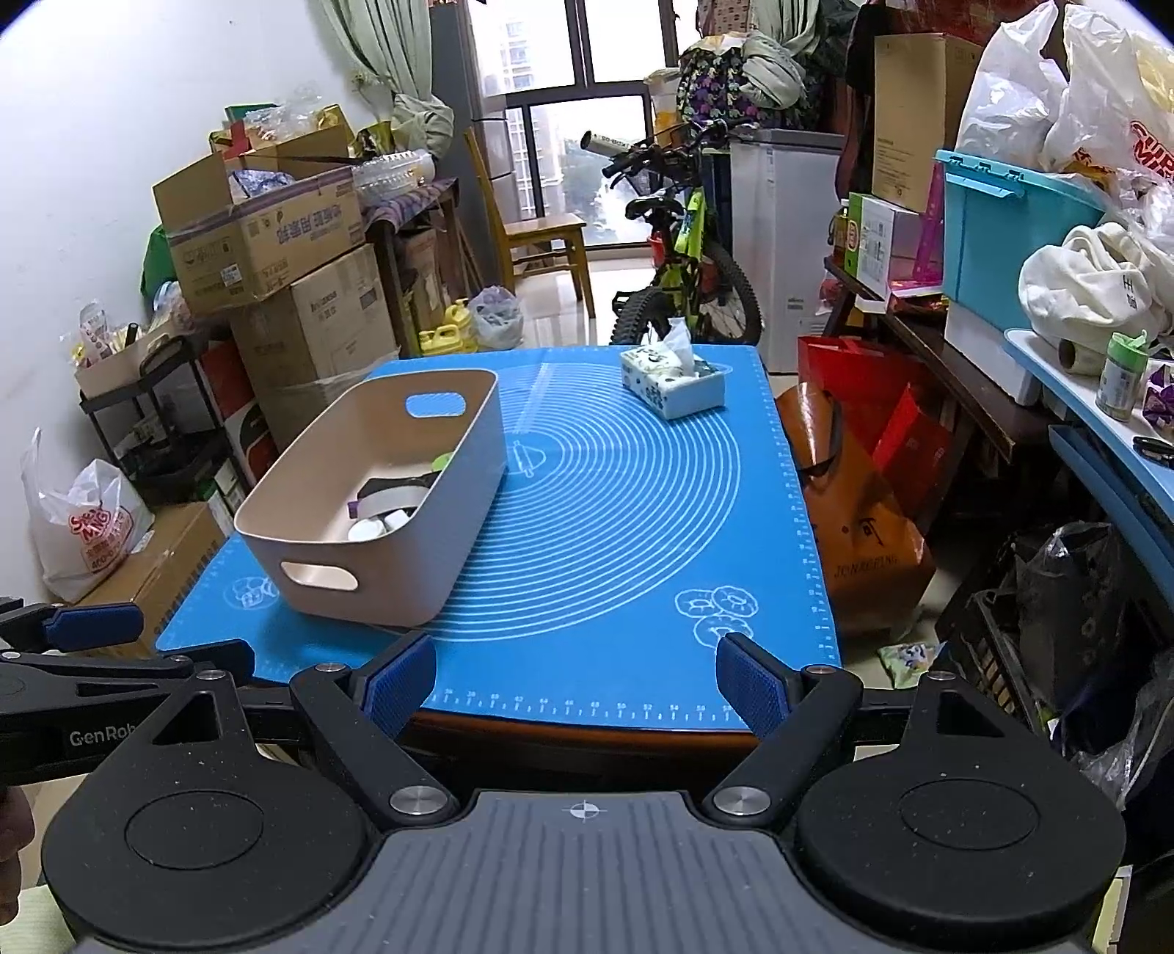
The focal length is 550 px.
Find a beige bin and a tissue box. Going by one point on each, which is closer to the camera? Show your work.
Beige bin: pixel (470, 470), depth ≈ 51.0 cm
Tissue box: pixel (672, 382), depth ≈ 67.9 cm
Depths: 51.0 < 67.9
Closer to the camera: beige bin
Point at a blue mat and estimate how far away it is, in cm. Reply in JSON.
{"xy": [624, 514], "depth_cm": 57.0}
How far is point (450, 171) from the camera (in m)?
1.916
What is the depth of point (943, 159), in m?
0.614
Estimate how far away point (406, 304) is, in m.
1.639
